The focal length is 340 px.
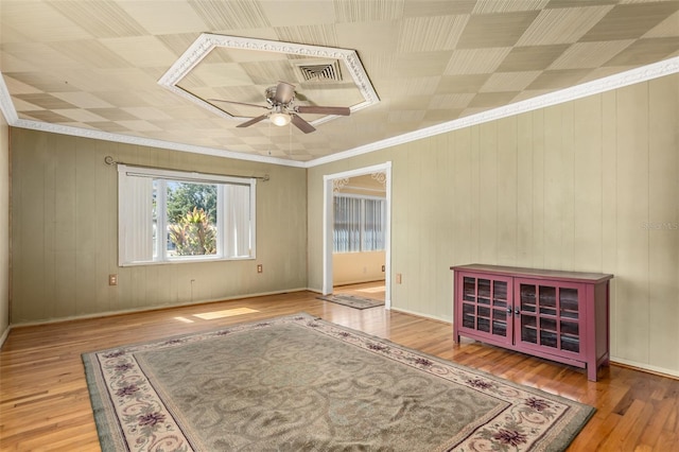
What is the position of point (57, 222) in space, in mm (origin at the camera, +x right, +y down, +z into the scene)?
(-3632, -48, 4340)

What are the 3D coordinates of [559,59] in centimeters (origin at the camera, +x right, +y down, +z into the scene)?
(173, -131, 265)

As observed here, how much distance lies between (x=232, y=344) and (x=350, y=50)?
2.91 m

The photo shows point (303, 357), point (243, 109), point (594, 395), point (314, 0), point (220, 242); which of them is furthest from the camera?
point (220, 242)

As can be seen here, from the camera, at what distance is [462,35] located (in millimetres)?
2324

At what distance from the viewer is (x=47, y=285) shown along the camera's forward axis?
14.0ft

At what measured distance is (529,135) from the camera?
3.52 metres

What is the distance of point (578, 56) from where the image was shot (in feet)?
8.52

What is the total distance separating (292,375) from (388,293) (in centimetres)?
261

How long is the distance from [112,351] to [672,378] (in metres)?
4.82

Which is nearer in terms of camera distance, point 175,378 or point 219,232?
point 175,378

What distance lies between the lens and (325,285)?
626 cm

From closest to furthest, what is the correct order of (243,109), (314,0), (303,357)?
(314,0)
(303,357)
(243,109)

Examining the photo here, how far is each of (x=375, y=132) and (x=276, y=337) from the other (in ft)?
9.56

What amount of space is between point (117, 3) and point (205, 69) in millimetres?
833

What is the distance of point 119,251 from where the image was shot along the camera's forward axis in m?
4.75

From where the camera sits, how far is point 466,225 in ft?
13.5

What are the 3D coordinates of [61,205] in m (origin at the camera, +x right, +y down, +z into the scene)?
(-3.61, -0.27, 4.37)

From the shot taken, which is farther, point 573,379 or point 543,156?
point 543,156

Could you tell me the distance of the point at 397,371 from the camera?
8.98 ft

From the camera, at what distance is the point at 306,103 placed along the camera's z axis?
3529mm

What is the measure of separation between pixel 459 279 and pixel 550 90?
203 cm

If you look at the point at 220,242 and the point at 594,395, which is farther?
the point at 220,242
